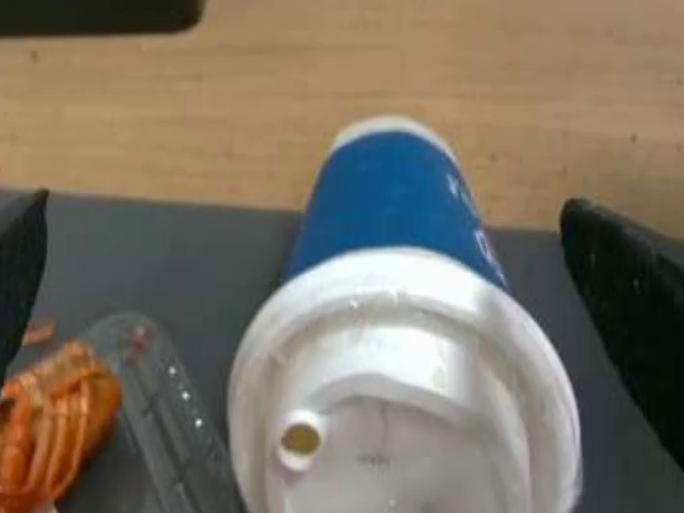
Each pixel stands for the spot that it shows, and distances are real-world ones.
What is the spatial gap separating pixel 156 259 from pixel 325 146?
0.108 meters

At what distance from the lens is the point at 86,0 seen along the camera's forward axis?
0.403 m

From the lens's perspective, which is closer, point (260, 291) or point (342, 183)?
point (342, 183)

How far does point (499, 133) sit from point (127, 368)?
223 millimetres

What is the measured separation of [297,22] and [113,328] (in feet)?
0.811

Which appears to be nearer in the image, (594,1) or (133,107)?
(133,107)

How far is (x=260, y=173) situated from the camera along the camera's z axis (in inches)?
12.81

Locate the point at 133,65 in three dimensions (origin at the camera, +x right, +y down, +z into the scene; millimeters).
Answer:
(-140, -96, 393)

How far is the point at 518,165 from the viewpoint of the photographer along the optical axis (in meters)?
0.335

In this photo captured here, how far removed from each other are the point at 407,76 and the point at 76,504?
0.885 feet

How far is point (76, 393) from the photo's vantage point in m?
0.197

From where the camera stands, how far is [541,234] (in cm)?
30.0

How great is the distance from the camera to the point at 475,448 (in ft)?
0.499

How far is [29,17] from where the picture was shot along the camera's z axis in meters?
0.406

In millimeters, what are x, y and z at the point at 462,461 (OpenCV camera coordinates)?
(27, 36, 154)

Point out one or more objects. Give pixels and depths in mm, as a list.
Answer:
- tipped blue-white lidded cup (400, 361): 146 mm

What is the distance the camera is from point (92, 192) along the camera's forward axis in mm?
312

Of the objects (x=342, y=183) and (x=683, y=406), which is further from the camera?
(x=342, y=183)
